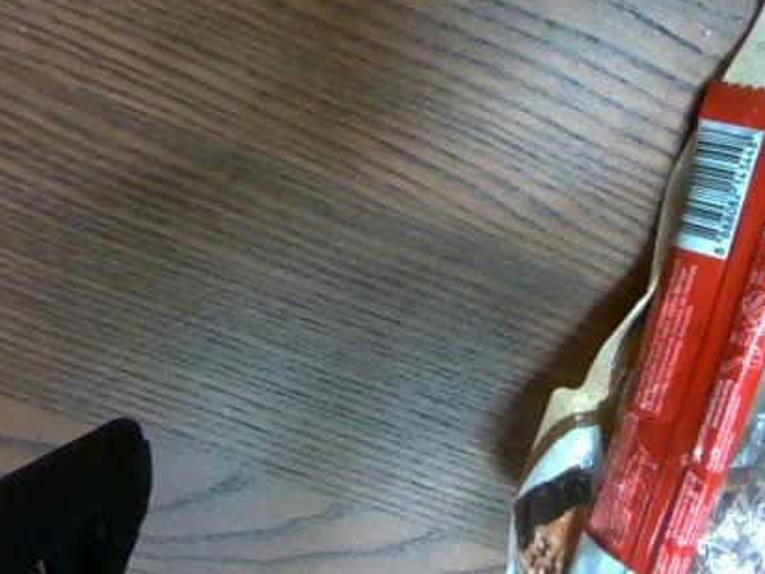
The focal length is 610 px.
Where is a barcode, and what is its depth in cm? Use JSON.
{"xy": [726, 142], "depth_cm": 14.8}
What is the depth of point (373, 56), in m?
0.150
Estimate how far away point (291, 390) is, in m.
0.172
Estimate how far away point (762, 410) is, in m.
0.153
